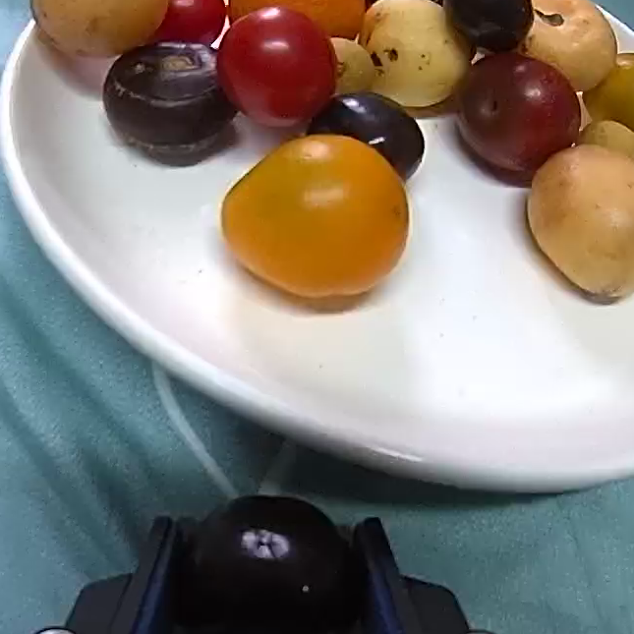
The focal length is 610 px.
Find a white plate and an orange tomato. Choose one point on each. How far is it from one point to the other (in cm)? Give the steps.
White plate: pixel (460, 384), depth ~ 14.1 cm
Orange tomato: pixel (317, 216), depth ~ 12.3 cm
Offset in the image plane ~ 5.1 cm
Depth offset = 14.1 - 12.3 = 1.8 cm
Total distance = sqrt(offset in the image plane**2 + depth offset**2) = sqrt(5.1**2 + 1.8**2) = 5.4 cm
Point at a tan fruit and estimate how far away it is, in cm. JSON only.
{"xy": [602, 222], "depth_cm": 13.9}
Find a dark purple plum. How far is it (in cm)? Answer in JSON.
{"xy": [267, 575], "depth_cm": 10.3}
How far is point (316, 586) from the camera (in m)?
0.104
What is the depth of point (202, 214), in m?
0.157
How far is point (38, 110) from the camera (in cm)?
14.5
